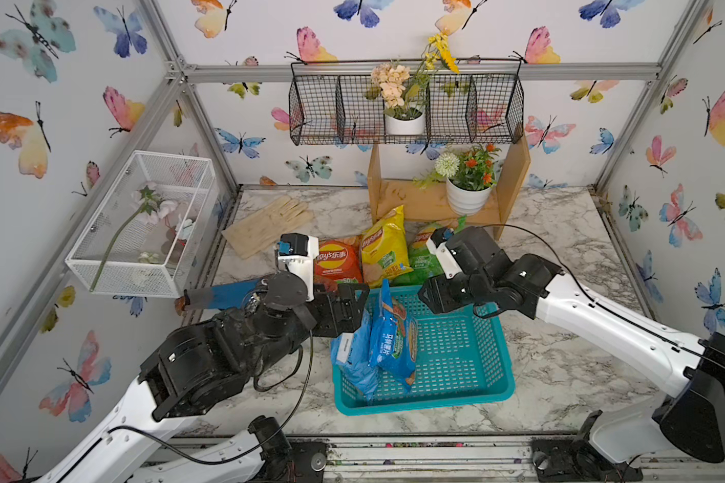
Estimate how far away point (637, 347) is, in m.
0.453
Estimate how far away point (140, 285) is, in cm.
67.2
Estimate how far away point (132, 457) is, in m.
0.386
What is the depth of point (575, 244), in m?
1.097
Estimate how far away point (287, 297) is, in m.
0.415
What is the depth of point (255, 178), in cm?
124.5
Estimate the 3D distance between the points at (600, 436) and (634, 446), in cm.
6.1
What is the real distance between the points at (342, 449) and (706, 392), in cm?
63.6
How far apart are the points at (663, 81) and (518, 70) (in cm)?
37.0
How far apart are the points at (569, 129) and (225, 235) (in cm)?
103.3
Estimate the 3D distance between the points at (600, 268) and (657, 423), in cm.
60.9
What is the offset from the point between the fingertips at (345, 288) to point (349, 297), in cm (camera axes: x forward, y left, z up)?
-9.5, -1.9, 0.3
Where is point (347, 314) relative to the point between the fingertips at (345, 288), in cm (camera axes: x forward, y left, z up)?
-9.4, -1.6, -2.0
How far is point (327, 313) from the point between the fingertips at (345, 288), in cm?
10.8
